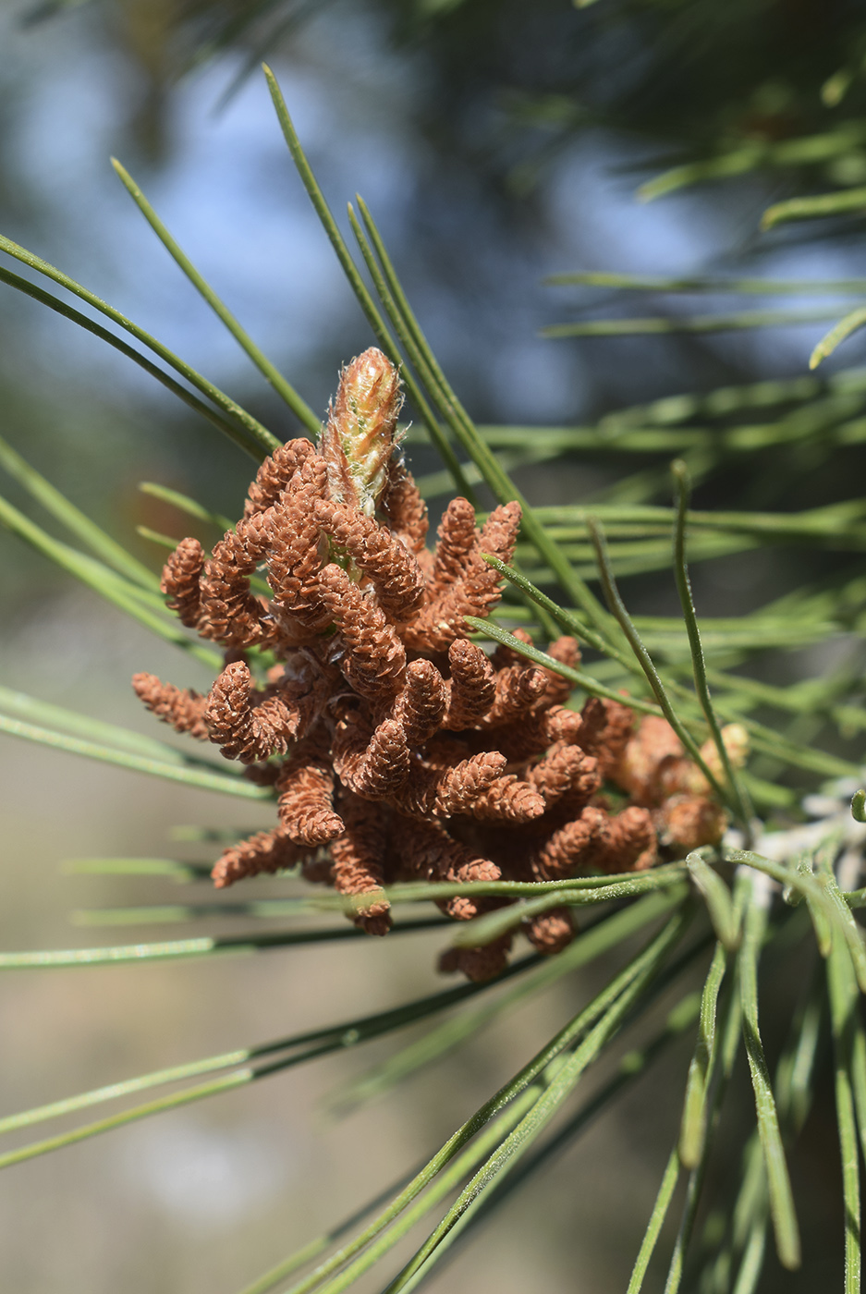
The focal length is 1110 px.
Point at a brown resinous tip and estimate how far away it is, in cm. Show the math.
Pixel: (361, 430)
Edges: (351, 504), (374, 346)
Apparent span = √((374 − 351)² + (504 − 346)²) = 160 px
Real span ≈ 1.4 cm
Depth = focal length × real span / apparent span = 1110 × 1.4 / 160 = 9.7 cm
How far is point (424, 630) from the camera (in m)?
0.101
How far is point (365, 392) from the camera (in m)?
0.097
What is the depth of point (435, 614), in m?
0.100
